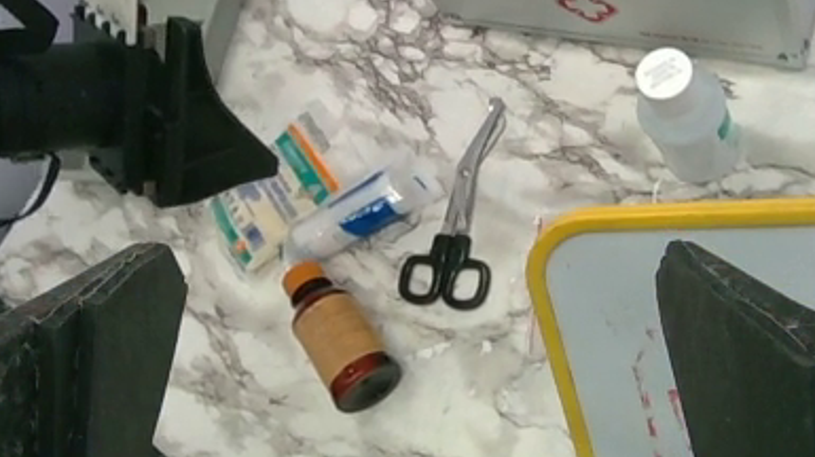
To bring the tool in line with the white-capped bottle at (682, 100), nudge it right.
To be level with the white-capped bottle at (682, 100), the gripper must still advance twenty centimetres.
